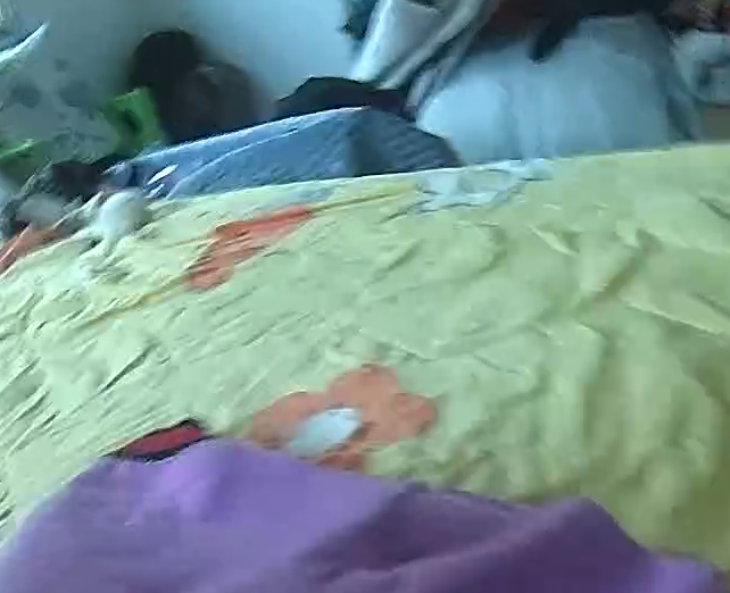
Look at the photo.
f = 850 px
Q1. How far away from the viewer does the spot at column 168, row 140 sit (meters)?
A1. 2.77 m

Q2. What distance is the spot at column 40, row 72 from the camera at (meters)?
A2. 2.58 m

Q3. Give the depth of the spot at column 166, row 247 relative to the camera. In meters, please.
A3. 0.76 m

